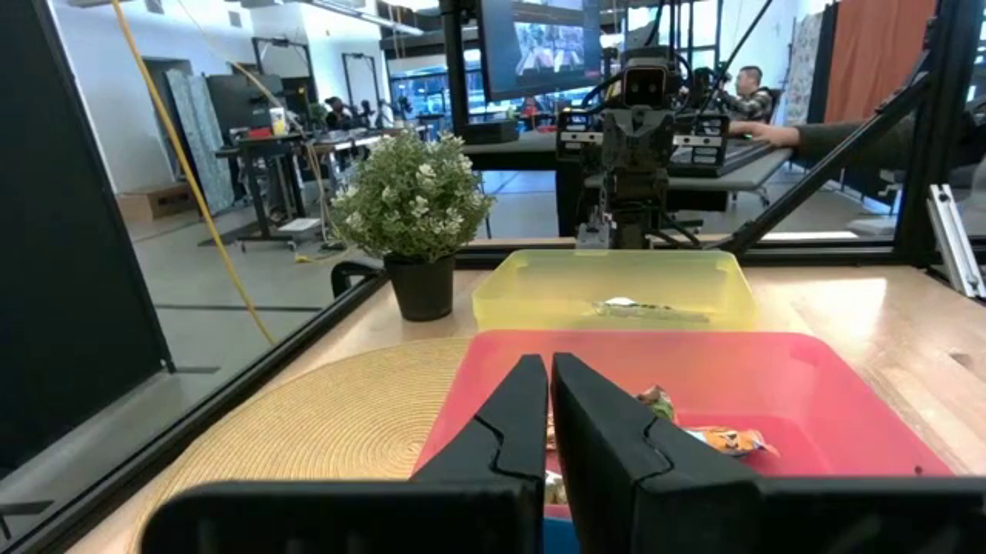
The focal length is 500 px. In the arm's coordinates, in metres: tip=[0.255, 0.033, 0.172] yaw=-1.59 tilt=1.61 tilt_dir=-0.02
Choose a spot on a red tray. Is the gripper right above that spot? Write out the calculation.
Red tray: at (764, 382)
Where the gripper would land: below the picture
Gap right in the picture ≈ 0.179 m
Gap up in the picture ≈ 0.231 m
Picture right, in the arm's axes = (cos(yaw), sin(yaw)) = (cos(-1.59), sin(-1.59)) = (-0.019, -1.000)
Picture up, in the arm's axes = (-sin(yaw), cos(yaw)) = (1.000, -0.019)
Move = gap right × picture right + gap up × picture up = 0.179 × (-0.019, -1.000) + 0.231 × (1.000, -0.019) = (0.228, -0.183) m
Target = tip + move = (0.255, 0.033) + (0.228, -0.183) = (0.483, -0.150) m
Distance to move = √(0.228² + (-0.183)²) = 0.292 m
Lined up (within 0.02 m)? 0.292 ≥ 0.02, so no
